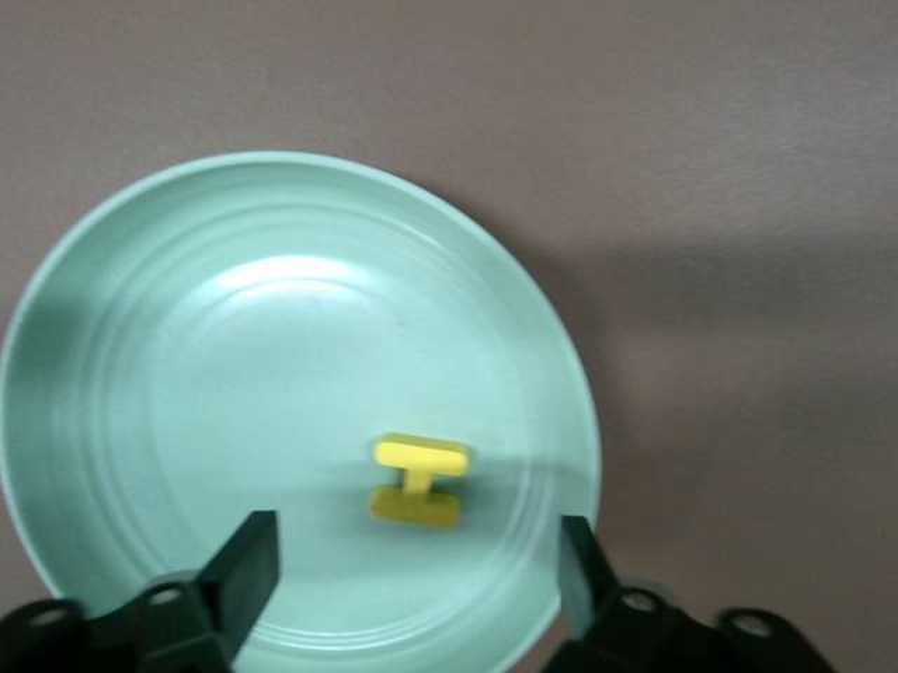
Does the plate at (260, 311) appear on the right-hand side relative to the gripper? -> no
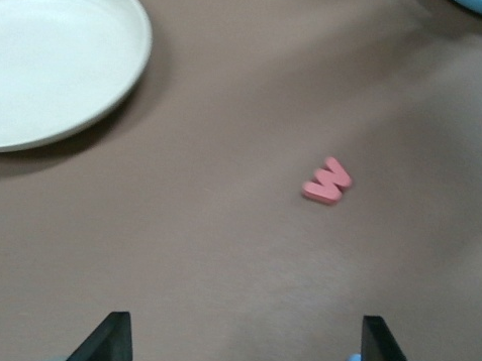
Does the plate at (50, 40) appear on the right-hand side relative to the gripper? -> no
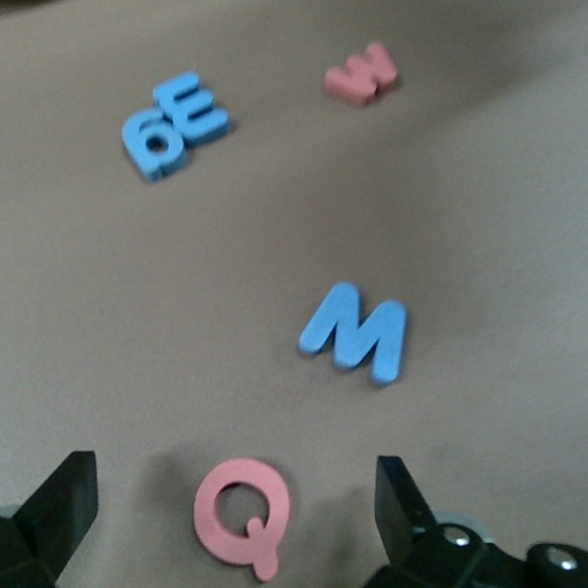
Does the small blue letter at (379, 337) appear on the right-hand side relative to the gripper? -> yes
